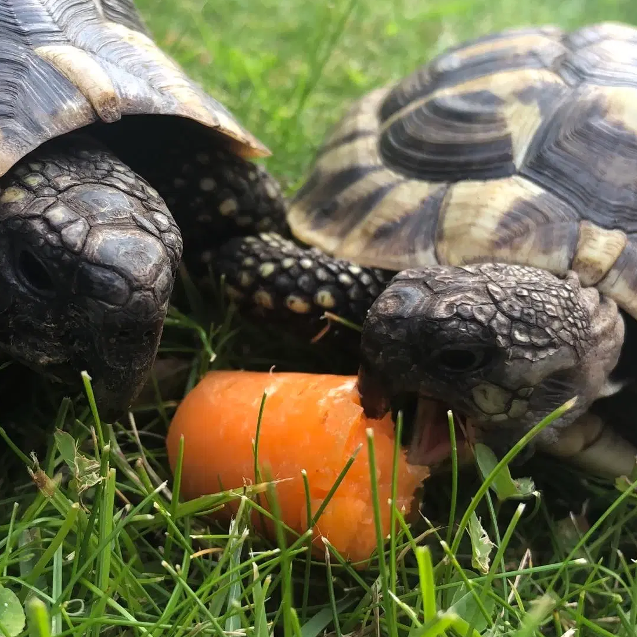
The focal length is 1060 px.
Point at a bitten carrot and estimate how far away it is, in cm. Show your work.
Position in the image: (290, 448)
Edges: (178, 408), (413, 501)
Size in the image = sqrt((413 - 178)**2 + (501 - 408)**2) = 253 px
True size ~ 3.6 cm
Distance from the camera = focal length * true size / size in the image = 1060 * 3.6 / 253 = 15.1 cm
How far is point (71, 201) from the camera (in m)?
0.146
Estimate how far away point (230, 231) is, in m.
0.201
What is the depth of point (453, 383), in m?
0.153
